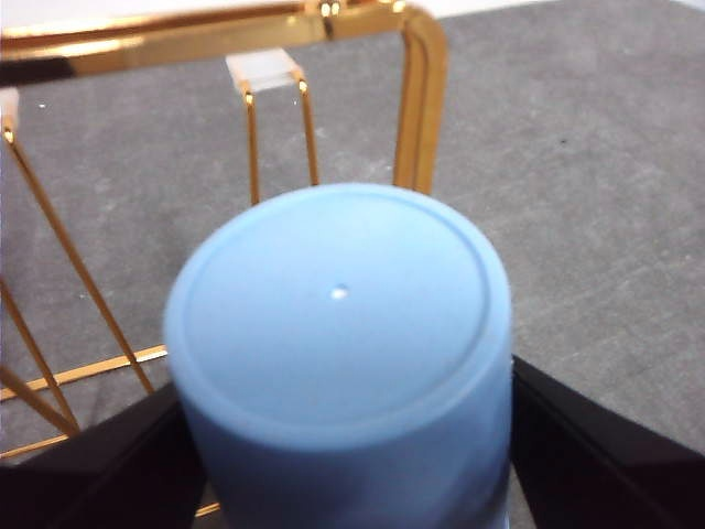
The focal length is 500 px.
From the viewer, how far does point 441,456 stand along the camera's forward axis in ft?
0.249

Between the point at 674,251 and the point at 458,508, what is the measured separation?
29.0 cm

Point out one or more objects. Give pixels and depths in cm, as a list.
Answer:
- upside-down blue cup (342, 343): 7.8 cm

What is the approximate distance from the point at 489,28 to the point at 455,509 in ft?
1.941

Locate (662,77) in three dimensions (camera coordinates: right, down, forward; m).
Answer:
(0.289, -0.180, 0.481)

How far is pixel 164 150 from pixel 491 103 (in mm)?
280

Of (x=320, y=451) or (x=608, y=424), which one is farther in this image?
(x=608, y=424)

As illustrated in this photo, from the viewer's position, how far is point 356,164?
0.376 metres

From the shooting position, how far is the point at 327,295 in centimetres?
8.3

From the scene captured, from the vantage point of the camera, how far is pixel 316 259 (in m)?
0.088

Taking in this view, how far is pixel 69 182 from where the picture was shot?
361 mm

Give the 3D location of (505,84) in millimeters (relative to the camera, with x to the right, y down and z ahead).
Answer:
(135, -170, 471)

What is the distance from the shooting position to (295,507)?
77mm

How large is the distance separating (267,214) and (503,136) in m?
0.350

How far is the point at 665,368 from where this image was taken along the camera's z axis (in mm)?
249

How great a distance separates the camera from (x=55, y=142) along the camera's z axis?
39.9 centimetres

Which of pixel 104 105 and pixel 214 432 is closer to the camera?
pixel 214 432

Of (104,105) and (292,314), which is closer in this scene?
(292,314)
